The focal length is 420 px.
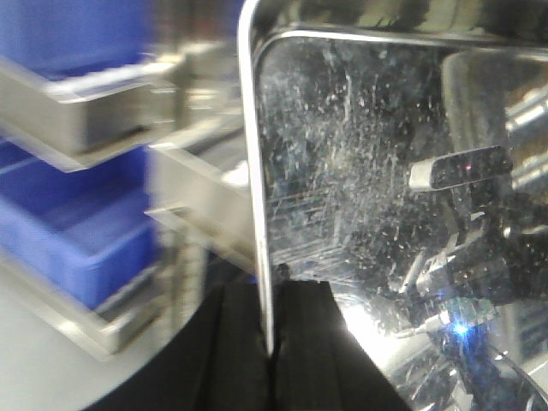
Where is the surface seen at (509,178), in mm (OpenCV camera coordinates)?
(123, -4, 214)

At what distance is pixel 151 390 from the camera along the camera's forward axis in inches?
2.76

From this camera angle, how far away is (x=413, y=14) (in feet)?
0.668

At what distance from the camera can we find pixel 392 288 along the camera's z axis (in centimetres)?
18.3

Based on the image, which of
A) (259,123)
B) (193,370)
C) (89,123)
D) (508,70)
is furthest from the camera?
(89,123)

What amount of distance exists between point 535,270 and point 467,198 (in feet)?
0.188

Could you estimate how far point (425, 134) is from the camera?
19.9 cm

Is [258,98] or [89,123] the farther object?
[89,123]

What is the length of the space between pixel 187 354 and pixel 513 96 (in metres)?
0.221

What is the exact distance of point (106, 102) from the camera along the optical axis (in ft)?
1.942

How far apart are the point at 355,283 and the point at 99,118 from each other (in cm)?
51.5

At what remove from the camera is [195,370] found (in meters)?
0.076

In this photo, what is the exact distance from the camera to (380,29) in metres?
0.206

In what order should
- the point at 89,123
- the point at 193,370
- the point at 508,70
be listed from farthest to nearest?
1. the point at 89,123
2. the point at 508,70
3. the point at 193,370

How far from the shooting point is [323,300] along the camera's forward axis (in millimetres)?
101

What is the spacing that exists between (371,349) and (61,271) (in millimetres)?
802

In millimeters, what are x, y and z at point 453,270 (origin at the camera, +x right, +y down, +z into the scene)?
(88, 38, 197)

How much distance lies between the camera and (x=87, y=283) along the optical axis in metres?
0.833

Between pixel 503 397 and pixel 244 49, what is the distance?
189 mm

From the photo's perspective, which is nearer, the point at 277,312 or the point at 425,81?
the point at 277,312

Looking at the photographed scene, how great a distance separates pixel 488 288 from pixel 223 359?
0.167 m

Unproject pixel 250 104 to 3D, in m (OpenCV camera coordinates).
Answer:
(-0.005, -0.029, 0.147)

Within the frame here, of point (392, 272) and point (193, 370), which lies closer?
point (193, 370)
